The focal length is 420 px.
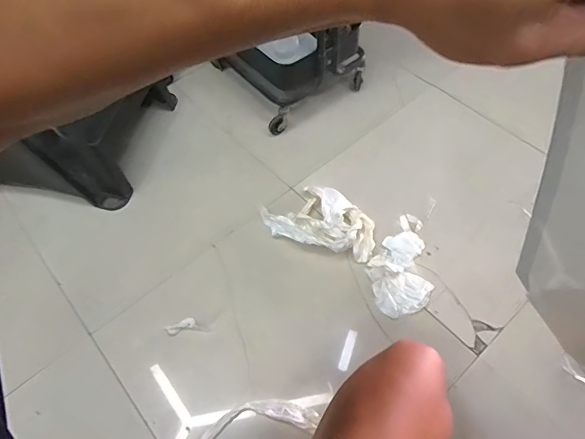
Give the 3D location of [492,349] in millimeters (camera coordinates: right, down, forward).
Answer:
(432, 280, 914)

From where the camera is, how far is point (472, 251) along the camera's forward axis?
3.421ft

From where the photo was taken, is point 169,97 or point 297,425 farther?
point 169,97

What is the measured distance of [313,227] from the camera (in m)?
1.05

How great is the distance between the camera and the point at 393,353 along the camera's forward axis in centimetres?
68.6

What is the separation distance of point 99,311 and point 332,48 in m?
0.89

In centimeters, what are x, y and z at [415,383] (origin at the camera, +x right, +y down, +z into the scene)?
(18.9, 25.2, 65.0)

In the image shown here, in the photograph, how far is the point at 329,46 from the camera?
1.14 meters

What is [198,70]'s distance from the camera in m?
1.42

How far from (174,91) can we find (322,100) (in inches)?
19.21

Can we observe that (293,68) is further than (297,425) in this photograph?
Yes

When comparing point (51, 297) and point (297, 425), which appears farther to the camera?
point (51, 297)

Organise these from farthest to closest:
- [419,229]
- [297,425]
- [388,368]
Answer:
[419,229] > [297,425] > [388,368]

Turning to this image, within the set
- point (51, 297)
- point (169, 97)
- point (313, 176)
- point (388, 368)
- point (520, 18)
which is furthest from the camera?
point (169, 97)

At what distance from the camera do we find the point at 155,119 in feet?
4.39

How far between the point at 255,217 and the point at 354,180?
298mm

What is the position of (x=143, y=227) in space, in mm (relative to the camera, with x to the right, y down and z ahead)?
(-389, 20, 1110)

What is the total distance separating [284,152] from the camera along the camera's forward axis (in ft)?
4.22

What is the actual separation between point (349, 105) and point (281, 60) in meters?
0.28

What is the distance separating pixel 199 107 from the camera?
1.36 meters

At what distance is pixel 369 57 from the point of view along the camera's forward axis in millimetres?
1297

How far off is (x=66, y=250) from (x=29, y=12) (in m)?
0.96

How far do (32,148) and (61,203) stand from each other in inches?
6.83
